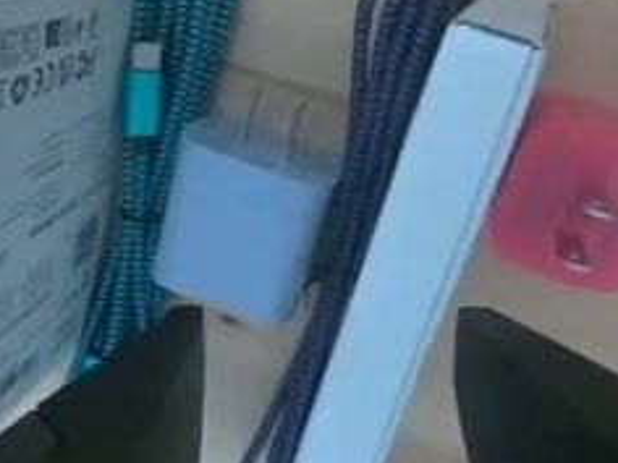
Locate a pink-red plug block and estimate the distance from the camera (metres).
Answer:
(582,200), 0.186 metres

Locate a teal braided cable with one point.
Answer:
[158, 85]

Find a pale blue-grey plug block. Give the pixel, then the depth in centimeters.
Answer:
(244, 226), 21.9 centimeters

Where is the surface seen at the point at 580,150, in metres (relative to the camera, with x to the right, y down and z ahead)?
(0.057, -0.017, 0.183)

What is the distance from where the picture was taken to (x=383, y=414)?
0.16 m

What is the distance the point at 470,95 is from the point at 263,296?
104mm

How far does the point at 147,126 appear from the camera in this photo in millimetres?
225

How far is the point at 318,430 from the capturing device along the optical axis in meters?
0.17

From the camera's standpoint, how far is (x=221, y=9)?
21.7cm

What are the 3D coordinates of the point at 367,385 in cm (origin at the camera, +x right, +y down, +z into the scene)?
(1.1, 2.9, 16.2)

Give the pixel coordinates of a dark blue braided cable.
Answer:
(354, 213)

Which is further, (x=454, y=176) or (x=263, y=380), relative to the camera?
(x=263, y=380)

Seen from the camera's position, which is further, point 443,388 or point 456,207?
point 443,388

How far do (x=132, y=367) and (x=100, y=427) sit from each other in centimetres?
1.4

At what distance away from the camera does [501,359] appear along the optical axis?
9.2 centimetres

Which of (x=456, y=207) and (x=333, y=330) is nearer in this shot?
(x=456, y=207)

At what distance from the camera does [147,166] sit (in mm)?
231

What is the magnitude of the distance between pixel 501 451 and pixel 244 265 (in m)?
0.14

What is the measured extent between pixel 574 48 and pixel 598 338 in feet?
0.26

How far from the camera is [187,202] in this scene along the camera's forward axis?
0.22m

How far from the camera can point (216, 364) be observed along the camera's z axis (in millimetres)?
268
